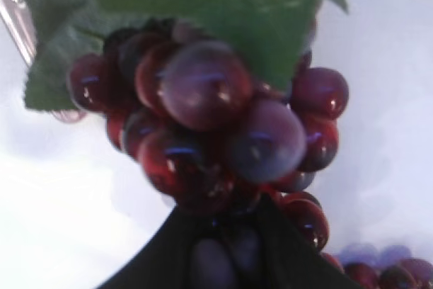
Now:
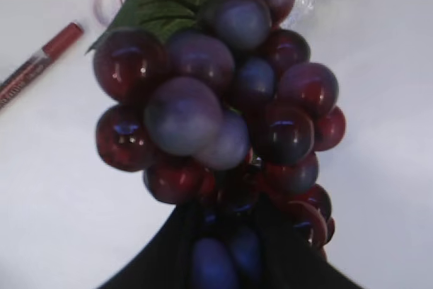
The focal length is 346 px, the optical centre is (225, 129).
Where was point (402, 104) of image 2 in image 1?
out of view
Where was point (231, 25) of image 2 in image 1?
moved
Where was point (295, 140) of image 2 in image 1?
moved
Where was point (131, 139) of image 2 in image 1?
moved
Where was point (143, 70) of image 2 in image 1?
moved
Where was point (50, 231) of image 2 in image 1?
out of view
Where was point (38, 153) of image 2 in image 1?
out of view
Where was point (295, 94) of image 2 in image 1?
moved
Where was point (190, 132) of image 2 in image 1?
moved
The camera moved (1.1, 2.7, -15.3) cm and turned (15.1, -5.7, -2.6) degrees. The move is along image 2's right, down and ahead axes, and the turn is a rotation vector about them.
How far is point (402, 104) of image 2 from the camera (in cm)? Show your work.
Match in image 1: out of view, so can't triangulate
Estimated depth: about 29.6 cm
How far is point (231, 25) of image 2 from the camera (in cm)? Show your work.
Match in image 1: it moved, so can't triangulate
Estimated depth: about 9.8 cm
